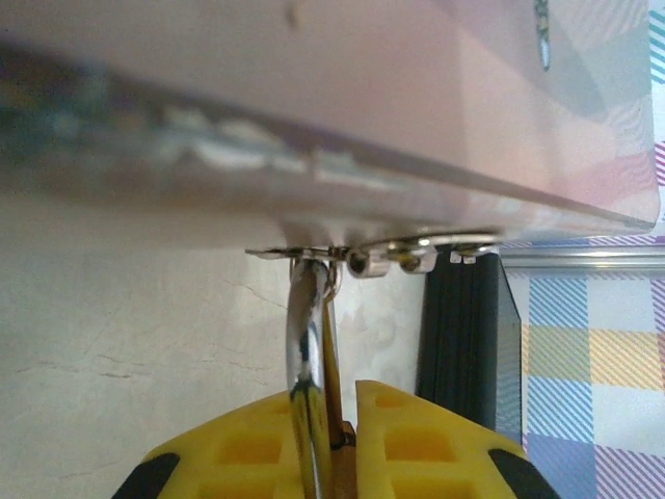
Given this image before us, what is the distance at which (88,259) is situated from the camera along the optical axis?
11.6cm

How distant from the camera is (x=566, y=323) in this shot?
0.67m

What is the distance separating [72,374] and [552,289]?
758 mm

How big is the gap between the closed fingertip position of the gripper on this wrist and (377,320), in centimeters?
21.2

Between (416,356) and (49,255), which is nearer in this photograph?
(49,255)

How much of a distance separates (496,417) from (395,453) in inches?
13.03

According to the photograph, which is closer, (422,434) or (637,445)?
(422,434)

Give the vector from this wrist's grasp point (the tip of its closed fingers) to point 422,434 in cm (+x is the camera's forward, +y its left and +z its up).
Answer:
(-2.3, -1.6, 0.4)

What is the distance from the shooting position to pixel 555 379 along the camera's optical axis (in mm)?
640

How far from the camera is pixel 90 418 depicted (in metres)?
0.12

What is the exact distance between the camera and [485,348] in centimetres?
35.6

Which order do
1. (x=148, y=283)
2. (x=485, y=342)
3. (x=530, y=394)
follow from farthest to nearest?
(x=530, y=394)
(x=485, y=342)
(x=148, y=283)

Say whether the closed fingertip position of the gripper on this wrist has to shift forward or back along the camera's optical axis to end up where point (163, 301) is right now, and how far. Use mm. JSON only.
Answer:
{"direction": "forward", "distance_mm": 46}

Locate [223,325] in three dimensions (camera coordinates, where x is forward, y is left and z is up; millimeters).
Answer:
(163, 41, -30)

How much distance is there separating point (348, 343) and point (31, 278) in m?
0.19

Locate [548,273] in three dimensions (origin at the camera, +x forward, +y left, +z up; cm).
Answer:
(72.1, -39.4, -4.1)

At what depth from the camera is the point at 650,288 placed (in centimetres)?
64.3

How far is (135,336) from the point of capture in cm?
12.9

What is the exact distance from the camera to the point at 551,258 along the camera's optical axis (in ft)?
2.33

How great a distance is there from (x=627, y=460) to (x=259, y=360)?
627mm

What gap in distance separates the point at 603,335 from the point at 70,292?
0.75 meters

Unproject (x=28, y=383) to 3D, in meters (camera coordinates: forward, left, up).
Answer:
(0.102, 0.076, -0.034)

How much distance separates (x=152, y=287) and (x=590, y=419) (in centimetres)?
68.5

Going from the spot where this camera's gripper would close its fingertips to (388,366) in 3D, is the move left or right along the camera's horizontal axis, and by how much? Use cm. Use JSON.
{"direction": "right", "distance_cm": 4.7}

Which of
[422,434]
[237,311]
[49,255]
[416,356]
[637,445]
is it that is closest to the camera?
[422,434]

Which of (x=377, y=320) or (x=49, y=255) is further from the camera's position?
(x=377, y=320)

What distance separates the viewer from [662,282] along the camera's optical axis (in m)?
0.64
